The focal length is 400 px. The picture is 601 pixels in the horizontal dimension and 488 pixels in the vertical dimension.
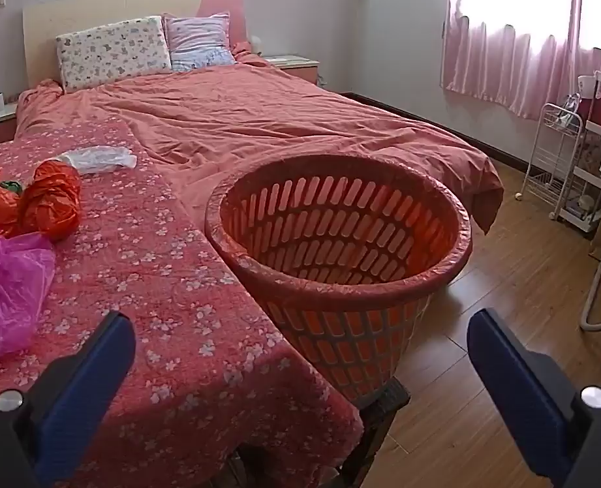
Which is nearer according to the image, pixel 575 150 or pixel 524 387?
pixel 524 387

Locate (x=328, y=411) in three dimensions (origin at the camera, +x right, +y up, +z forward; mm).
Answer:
(20, -123, 275)

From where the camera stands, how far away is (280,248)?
57.1cm

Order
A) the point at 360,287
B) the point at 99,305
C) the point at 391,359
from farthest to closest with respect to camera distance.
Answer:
the point at 391,359, the point at 360,287, the point at 99,305

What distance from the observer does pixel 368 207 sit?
1.822ft

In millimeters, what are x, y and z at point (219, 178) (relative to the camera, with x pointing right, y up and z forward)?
(-205, 164, 992)

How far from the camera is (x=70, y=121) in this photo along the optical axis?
4.822 feet

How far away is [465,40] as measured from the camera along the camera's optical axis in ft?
7.562

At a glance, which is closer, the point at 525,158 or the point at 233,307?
the point at 233,307

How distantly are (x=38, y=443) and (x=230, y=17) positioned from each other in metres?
2.868

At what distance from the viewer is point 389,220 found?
1.787 ft

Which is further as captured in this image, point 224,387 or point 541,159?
point 541,159

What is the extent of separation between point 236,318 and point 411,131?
1.231 metres

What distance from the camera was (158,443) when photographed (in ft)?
0.710

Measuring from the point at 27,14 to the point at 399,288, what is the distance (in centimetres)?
258.0

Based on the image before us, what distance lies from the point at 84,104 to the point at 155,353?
186.7 centimetres

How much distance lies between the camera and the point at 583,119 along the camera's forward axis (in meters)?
1.531

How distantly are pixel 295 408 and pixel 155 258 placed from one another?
6.38 inches

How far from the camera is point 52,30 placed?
5.932ft

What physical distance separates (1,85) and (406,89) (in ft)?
9.659

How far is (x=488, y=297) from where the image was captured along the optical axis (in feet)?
4.492

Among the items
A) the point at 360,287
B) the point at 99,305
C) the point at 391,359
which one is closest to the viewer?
the point at 99,305

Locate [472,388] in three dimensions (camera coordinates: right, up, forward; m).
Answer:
(0.496, -0.431, 1.042)
